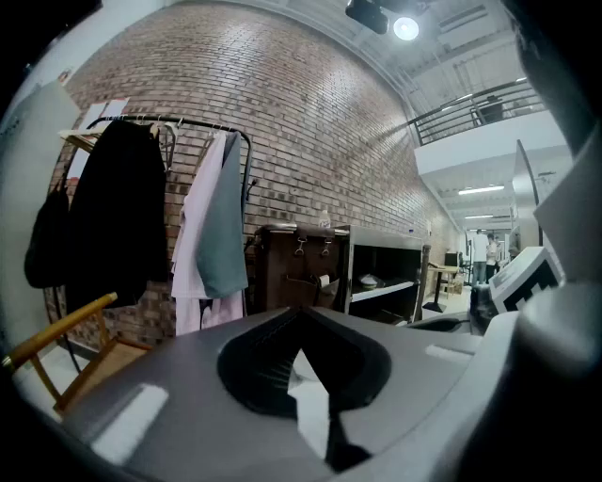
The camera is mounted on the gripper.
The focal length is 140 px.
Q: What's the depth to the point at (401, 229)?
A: 168.9 centimetres
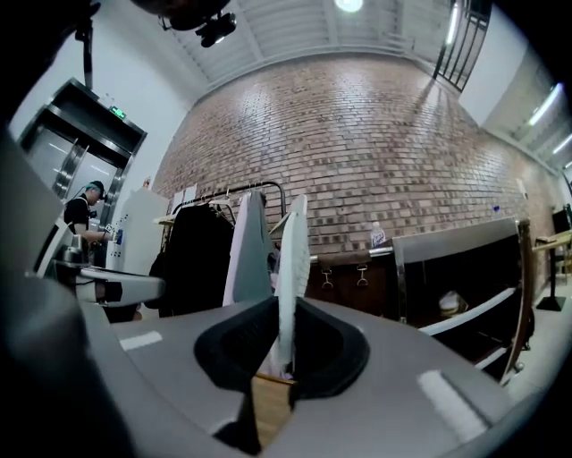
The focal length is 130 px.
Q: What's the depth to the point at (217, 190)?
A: 118.9 centimetres
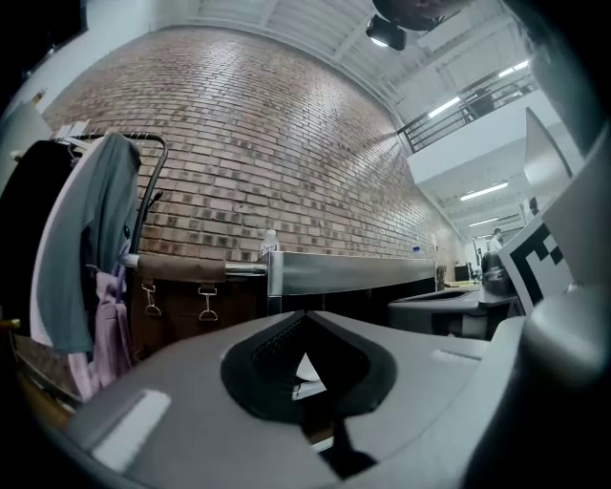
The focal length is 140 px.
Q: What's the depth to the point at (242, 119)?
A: 75.3 centimetres
